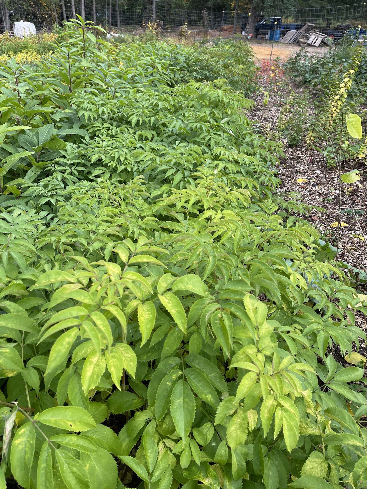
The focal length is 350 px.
Tell me the distance from the viewpoint to the broad green leaf at pixel x=182, y=408. (Unit: cm) 58.3 cm.
how about pixel x=278, y=365, is it farther than 31 cm from the camera
(yes/no) Yes.
what's the real distance pixel x=25, y=248 to the broad green leaf at pixel x=182, y=408
(Unit: cm) 40.3 cm.
What's the 3D distance pixel x=278, y=365 to pixel x=180, y=417 in cm? 18.4 cm.
Say the depth of pixel x=180, y=417. (Unit: cm) 58.1 cm.
What distance is pixel x=25, y=248 from the camera at in cm? 65.9 cm.
Give the depth of pixel x=113, y=407 relative to the camera. (Unit: cm) 61.0 cm.
